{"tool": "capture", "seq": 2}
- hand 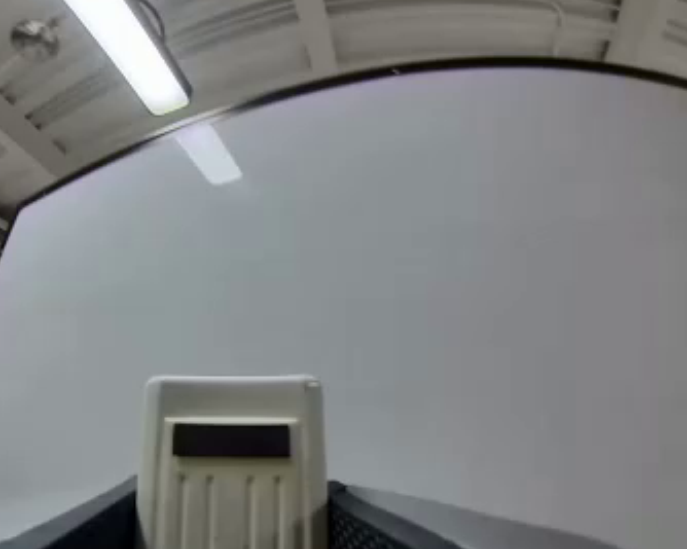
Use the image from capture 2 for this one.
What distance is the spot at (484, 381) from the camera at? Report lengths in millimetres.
166 mm, roughly.
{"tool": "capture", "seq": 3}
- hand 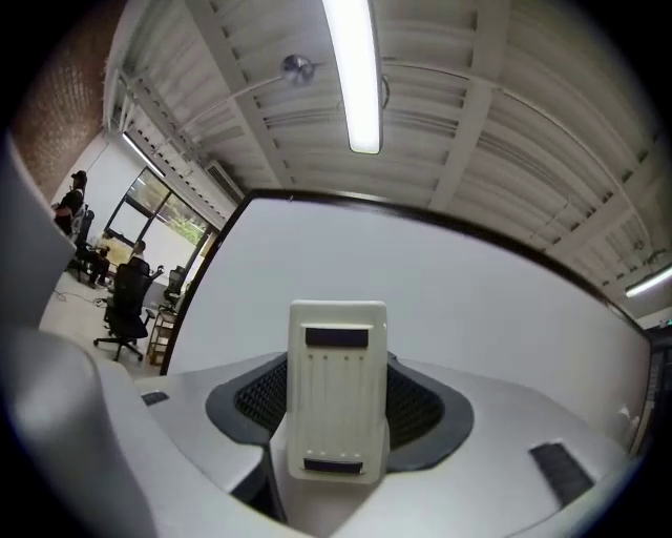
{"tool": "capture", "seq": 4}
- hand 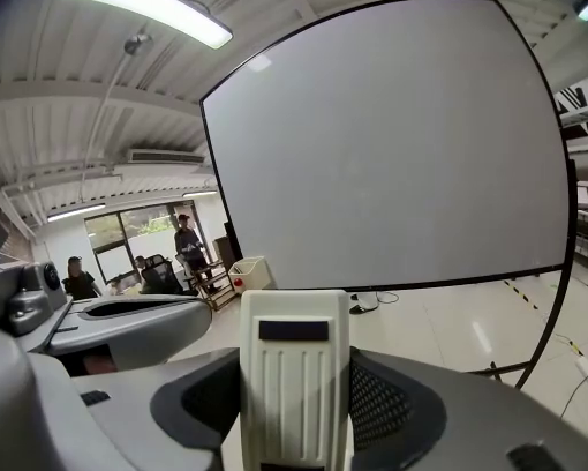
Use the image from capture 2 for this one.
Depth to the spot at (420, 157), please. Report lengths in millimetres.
242 mm or so.
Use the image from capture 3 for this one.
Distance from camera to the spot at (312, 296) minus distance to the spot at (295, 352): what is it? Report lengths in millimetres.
Depth difference is 80 mm.
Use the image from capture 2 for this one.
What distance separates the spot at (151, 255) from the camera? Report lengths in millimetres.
Approximately 239 mm.
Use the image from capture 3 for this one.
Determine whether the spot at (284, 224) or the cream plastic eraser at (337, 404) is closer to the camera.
The closer one is the cream plastic eraser at (337, 404).
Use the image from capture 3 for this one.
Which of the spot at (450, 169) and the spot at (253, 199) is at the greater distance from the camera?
The more distant is the spot at (450, 169).
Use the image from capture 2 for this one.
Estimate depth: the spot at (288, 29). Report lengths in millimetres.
Close to 1247 mm.
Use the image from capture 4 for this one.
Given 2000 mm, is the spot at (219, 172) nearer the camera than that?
yep
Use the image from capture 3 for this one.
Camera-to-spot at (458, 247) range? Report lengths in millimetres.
Approximately 162 mm.
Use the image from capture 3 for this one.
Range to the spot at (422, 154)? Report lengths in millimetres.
Somewhere near 1001 mm.
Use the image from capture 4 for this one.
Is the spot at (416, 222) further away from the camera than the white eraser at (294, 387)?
yep
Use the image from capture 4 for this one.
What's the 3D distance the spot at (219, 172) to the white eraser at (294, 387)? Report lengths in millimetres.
About 738 mm apart.
